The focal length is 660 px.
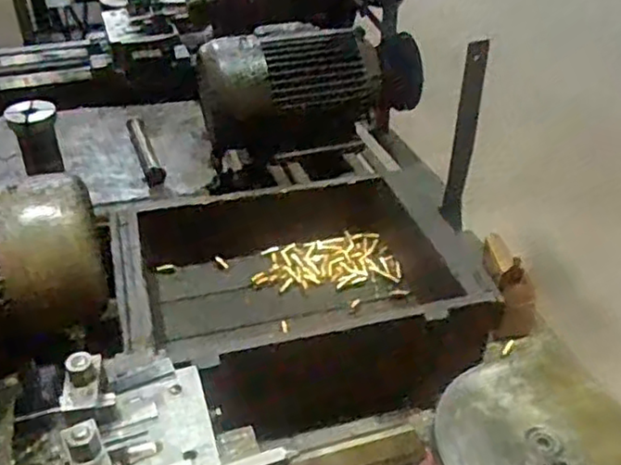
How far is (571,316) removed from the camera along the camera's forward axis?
6.902 feet

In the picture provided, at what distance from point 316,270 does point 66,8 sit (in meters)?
2.165

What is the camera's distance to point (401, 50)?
105.6 cm

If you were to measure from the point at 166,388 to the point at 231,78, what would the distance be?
1.829ft

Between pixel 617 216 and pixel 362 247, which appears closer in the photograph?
pixel 362 247

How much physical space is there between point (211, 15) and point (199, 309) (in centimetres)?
67.0

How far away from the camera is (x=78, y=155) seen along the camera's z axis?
1031 millimetres

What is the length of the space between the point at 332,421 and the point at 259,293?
0.692 feet

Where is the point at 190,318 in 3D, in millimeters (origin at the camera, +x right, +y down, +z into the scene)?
(-158, 113, 863)

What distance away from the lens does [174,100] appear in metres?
1.200

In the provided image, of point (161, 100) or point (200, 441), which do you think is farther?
point (161, 100)

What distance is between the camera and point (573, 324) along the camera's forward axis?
6.892ft

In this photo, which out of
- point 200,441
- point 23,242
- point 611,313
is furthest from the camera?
point 611,313

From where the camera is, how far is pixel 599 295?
6.768 feet

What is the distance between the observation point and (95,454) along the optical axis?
454 millimetres

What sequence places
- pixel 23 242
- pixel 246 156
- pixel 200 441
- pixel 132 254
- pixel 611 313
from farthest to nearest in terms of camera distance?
pixel 611 313 > pixel 246 156 > pixel 132 254 > pixel 23 242 > pixel 200 441

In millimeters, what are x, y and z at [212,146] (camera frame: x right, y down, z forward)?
(-157, -138, 1056)

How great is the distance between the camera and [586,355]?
80.89 inches

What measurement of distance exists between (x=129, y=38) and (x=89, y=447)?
887 mm

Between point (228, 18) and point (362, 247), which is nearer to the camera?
point (362, 247)

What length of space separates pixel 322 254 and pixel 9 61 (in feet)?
2.726

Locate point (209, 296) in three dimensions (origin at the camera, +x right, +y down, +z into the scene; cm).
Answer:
(-13.8, 8.8, 90.2)

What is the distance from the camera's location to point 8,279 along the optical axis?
0.651 m
